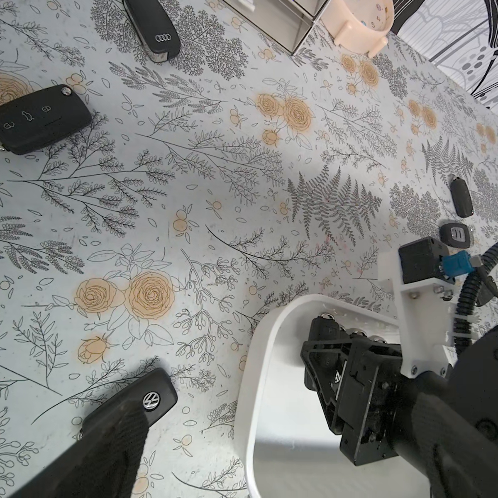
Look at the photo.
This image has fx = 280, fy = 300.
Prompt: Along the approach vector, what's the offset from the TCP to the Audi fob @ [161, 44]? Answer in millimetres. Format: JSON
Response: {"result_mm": 258}

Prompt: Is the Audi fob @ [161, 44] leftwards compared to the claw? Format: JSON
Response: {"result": true}

